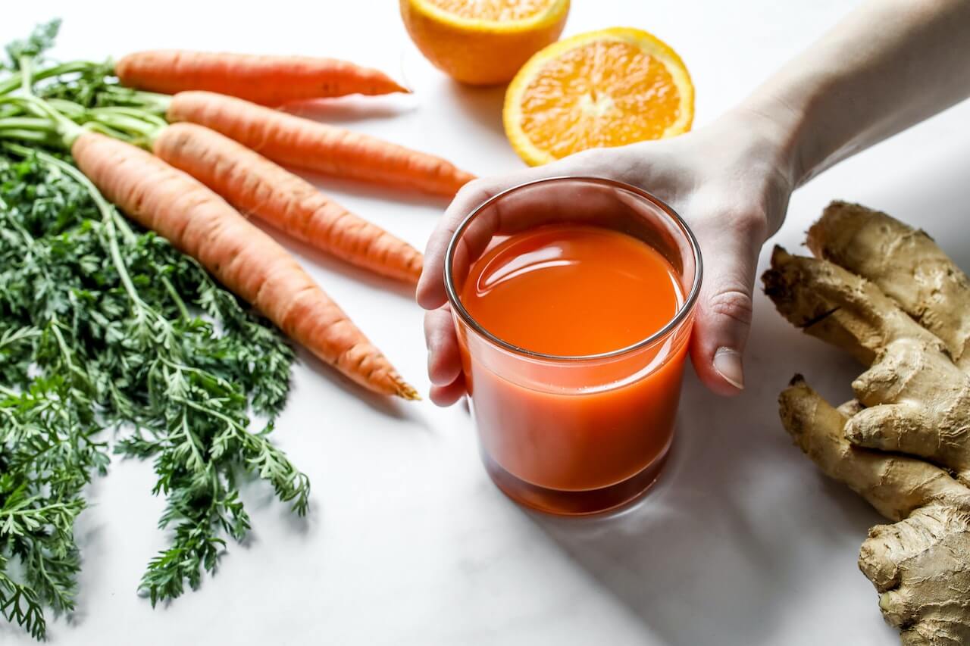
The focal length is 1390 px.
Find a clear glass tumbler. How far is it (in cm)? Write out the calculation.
Position in the image: (585, 394)
Opposite edges: (571, 514), (574, 176)
Size in the image = √((574 - 571)² + (514 - 176)²) = 338 px
True size ≈ 9.7 cm
Depth = focal length · true size / size in the image = 1390 · 9.7 / 338 = 39.9 cm
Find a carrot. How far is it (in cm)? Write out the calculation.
Position in the image: (234, 254)
Opposite edges: (82, 135), (414, 397)
Size in the image = √((414 - 82)² + (397 - 135)²) = 423 px
True size ≈ 15.3 cm
Depth = focal length · true size / size in the image = 1390 · 15.3 / 423 = 50.3 cm
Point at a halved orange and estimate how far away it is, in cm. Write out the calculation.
Position in the image: (598, 95)
Opposite edges: (502, 117), (686, 73)
Size in the image = √((686 - 502)² + (117 - 73)²) = 189 px
True size ≈ 7.1 cm
Depth = focal length · true size / size in the image = 1390 · 7.1 / 189 = 52.2 cm
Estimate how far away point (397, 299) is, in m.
0.503
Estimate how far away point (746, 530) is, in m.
0.424
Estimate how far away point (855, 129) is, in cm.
46.4
